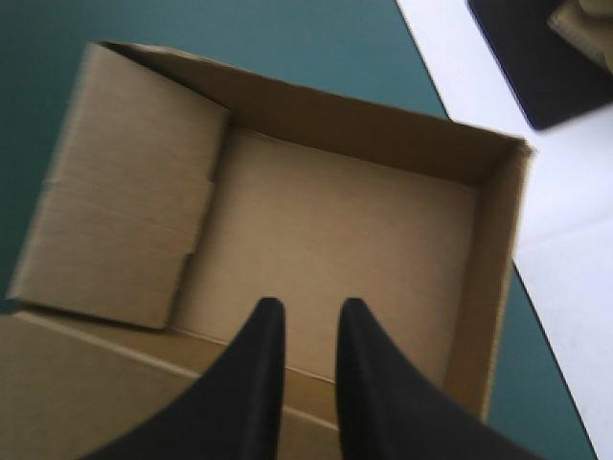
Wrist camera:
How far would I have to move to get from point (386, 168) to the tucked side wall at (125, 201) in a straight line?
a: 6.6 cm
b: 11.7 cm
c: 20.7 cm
c
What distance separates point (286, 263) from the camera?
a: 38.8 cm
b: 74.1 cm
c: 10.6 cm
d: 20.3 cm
a
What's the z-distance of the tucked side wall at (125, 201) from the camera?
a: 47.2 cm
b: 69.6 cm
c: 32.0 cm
c
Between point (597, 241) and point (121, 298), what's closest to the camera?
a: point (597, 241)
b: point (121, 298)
b
